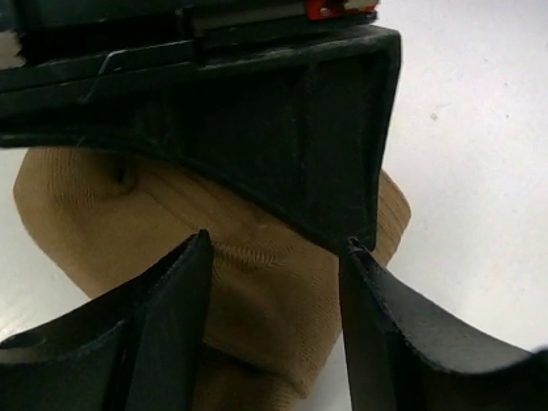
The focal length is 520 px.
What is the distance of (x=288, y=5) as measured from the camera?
0.116 m

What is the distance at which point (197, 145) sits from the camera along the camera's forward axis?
129mm

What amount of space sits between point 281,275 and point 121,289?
0.265ft

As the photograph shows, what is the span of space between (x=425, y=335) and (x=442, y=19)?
226 mm

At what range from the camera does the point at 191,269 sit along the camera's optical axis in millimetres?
122

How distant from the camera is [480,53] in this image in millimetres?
263

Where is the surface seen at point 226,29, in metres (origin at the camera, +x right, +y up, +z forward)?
(-0.011, 0.040, 0.114)

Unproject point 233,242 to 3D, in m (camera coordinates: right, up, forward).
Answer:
(-0.014, -0.013, 0.179)

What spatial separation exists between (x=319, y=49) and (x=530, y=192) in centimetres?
17.3

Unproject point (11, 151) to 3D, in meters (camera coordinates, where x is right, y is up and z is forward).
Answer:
(-0.091, 0.019, 0.180)

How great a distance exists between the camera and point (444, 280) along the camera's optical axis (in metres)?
0.218

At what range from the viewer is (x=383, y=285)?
0.104 m

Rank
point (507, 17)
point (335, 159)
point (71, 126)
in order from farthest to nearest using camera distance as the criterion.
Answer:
point (507, 17)
point (335, 159)
point (71, 126)

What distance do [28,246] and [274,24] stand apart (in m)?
0.114

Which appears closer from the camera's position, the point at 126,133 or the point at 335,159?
the point at 126,133

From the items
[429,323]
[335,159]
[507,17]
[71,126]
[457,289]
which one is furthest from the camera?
[507,17]

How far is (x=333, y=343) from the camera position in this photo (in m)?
0.182

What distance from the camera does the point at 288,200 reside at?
0.484 feet

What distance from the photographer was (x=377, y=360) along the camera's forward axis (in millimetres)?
81

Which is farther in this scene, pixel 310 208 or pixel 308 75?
pixel 310 208

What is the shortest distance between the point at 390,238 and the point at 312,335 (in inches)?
1.89

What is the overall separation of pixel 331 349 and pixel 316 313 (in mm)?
26

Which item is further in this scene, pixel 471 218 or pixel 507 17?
pixel 507 17
